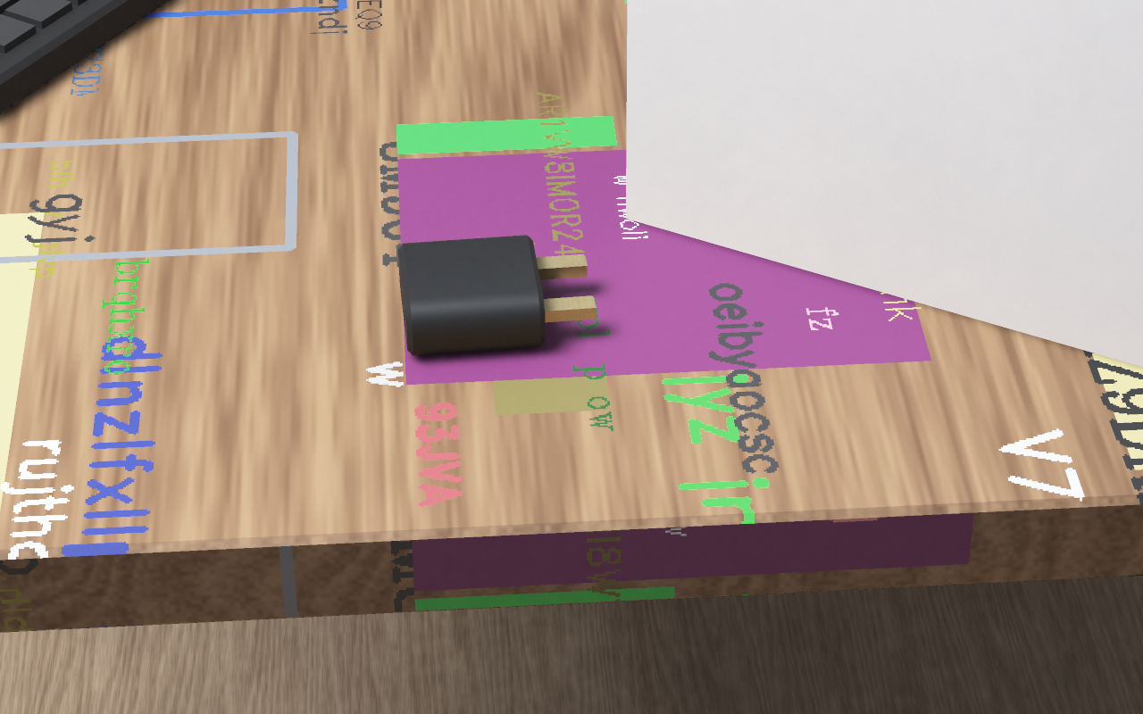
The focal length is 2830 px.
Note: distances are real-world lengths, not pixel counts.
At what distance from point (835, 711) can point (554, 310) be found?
0.983 m

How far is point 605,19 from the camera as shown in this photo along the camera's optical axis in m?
0.989

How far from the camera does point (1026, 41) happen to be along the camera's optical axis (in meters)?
0.781

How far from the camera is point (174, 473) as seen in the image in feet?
2.572

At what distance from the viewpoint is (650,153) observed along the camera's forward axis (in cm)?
86.7

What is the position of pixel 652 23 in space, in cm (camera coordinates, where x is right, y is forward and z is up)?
(2.4, 84.0, 9.9)

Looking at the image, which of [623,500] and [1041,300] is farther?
[1041,300]

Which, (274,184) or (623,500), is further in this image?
(274,184)

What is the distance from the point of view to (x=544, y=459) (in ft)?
2.586

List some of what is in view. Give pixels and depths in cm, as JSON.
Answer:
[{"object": "charger", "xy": [483, 294], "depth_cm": 82.1}]

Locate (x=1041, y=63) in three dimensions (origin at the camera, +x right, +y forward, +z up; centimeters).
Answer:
(13.0, 78.3, 8.1)

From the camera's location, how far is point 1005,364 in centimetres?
82.3

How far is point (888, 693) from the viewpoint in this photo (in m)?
1.779

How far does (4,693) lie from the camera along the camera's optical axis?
1.783 m

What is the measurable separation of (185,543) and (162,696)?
104.5cm

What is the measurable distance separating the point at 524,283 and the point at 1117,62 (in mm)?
181

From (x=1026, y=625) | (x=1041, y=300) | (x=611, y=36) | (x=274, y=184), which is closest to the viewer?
(x=1041, y=300)
